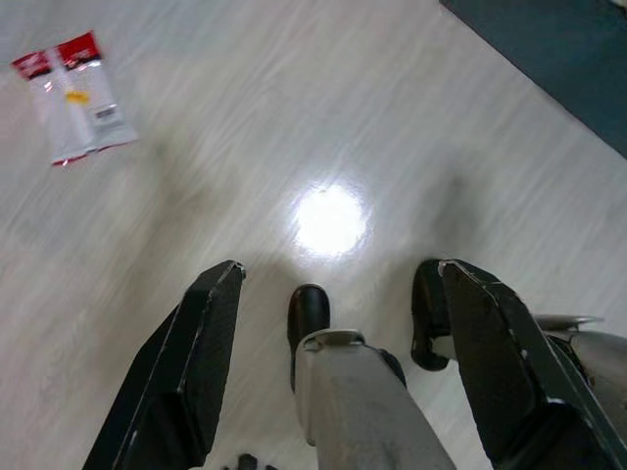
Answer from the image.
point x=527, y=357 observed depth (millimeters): 71
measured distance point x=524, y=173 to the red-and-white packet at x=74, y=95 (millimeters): 736
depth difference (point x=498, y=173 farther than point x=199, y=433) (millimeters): 600
